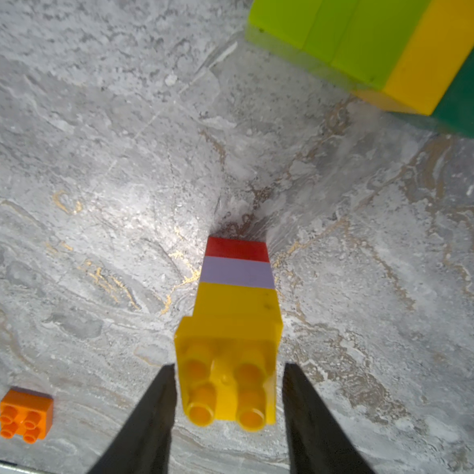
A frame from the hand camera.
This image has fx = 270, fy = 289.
To reach the column, does the block located at <401, 44> need to go left or right, judging by the image?
Answer:
Left.
To get to the block located at <401, 44>, does the column need to travel up or down in the frame?
Answer:
Up.
